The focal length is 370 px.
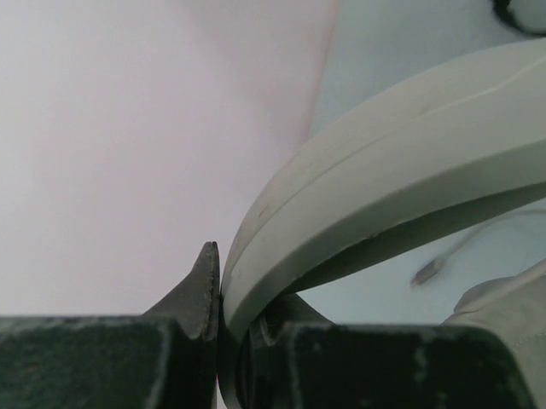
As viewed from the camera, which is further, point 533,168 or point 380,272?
point 380,272

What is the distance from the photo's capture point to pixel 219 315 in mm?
76

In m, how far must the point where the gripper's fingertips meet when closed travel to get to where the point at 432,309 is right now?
0.378

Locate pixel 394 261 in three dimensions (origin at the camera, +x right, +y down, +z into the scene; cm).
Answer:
(15.9, 7.5, 49.8)

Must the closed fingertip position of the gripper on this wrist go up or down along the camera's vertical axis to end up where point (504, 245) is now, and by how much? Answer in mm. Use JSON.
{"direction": "down", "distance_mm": 24}

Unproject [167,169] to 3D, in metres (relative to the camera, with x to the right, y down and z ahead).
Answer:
(-0.168, -0.056, 0.571)

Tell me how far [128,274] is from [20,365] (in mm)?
622

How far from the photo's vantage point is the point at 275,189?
0.088m

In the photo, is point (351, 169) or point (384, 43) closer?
point (351, 169)

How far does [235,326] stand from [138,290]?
23.44 inches

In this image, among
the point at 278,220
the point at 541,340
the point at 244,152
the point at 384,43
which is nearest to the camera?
the point at 278,220

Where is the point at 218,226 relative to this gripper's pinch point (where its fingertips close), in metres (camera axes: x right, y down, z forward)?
(-0.083, 0.021, 0.507)

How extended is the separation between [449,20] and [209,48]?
0.316 m

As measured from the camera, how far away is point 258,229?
0.085 m

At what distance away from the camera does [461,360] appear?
3.4 centimetres

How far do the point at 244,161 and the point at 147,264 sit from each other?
9.60 inches

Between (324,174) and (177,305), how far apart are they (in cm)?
4.4

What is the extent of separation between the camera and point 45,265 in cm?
52.6

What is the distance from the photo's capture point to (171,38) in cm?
50.9

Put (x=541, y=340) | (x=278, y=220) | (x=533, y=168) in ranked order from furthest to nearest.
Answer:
(x=541, y=340), (x=278, y=220), (x=533, y=168)

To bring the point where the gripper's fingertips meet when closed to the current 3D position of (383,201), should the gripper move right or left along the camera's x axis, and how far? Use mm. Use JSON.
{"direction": "right", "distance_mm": 34}

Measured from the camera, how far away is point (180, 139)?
56.5 cm

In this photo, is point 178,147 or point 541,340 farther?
point 178,147

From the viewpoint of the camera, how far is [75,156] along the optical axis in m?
0.497

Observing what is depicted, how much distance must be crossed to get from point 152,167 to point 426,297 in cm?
42.3

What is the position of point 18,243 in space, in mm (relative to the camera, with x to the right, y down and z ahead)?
(-367, 56, 496)

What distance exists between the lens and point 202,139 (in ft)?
1.914
